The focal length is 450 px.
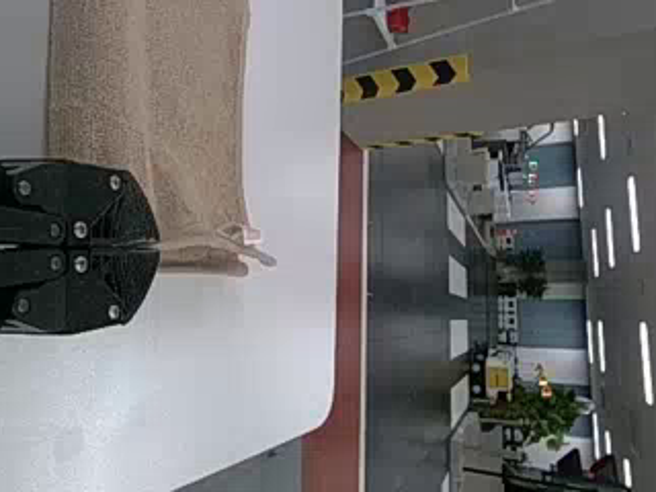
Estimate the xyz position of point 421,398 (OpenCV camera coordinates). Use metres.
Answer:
(0.939, 1.549, 4.554)

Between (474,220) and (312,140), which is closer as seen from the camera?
(312,140)

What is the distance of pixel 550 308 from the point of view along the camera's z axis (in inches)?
503.91

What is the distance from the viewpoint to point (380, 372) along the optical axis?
3390mm

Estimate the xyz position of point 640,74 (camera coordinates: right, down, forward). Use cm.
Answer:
(143.4, -78.8, 209.2)

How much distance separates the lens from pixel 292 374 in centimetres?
42.1

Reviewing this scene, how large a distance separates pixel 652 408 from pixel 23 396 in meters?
8.569

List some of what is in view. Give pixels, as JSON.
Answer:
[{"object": "white tag", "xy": [251, 236]}]

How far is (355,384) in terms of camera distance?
9.517 feet

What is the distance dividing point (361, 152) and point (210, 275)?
2.952 meters

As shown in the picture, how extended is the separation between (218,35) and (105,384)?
0.253 m

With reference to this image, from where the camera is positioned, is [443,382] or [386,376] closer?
[386,376]

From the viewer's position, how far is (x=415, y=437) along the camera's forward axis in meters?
4.238

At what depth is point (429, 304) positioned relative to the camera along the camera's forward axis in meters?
5.125

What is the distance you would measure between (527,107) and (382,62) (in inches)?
33.29

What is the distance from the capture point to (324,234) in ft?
1.659

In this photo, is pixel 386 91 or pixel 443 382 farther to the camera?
pixel 443 382

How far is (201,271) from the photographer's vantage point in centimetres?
30.4
